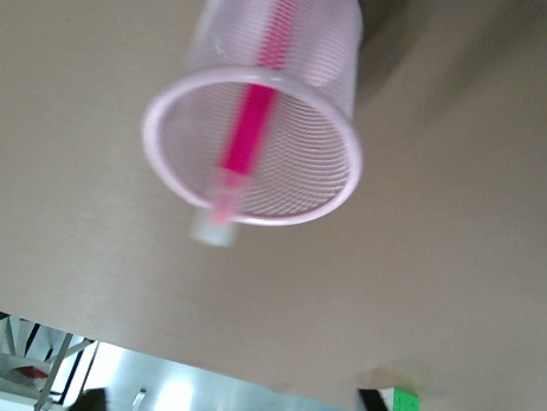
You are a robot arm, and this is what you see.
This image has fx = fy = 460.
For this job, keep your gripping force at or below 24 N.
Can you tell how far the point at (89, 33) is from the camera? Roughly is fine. 268 mm
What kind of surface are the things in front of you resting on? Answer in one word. Table
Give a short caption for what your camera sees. Pink marker in a mesh cup
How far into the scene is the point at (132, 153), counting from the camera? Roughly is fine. 351 mm
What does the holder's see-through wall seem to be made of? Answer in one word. Mesh
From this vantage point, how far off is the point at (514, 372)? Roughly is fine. 606 mm
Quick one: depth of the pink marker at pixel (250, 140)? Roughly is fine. 206 mm
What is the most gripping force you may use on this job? You may use at most 24 N of gripping force.
